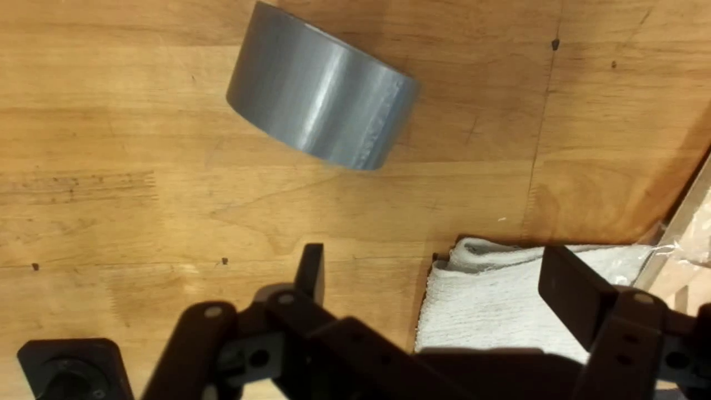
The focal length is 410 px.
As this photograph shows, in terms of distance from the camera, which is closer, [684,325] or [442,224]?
[684,325]

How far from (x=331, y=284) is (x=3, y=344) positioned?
0.274 meters

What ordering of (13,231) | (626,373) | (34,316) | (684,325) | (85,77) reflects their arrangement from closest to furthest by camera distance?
(626,373) < (684,325) < (85,77) < (13,231) < (34,316)

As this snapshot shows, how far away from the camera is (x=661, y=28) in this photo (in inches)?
9.95

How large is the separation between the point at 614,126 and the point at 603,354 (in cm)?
24.2

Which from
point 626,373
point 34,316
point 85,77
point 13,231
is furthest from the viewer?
point 34,316

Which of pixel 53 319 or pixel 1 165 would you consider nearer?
pixel 1 165

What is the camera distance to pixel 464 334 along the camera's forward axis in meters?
0.330

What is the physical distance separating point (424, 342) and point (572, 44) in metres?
0.242

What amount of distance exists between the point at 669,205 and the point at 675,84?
0.091 meters

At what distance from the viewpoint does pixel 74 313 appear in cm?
32.3

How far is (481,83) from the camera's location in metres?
0.262

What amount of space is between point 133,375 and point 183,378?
0.330m

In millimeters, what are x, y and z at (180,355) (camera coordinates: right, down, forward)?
(-40, 34, 92)

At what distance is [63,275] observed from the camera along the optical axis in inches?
12.15

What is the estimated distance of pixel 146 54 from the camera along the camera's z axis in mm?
248

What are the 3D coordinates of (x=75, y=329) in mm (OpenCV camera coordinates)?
(-228, 102, 329)

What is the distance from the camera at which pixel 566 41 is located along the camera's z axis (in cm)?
25.4

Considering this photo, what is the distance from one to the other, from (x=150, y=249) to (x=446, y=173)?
224mm

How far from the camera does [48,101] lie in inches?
10.11

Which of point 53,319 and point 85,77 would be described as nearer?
point 85,77

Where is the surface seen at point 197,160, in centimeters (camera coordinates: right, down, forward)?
(-10.8, -2.9, 27.6)

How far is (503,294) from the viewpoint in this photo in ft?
1.018
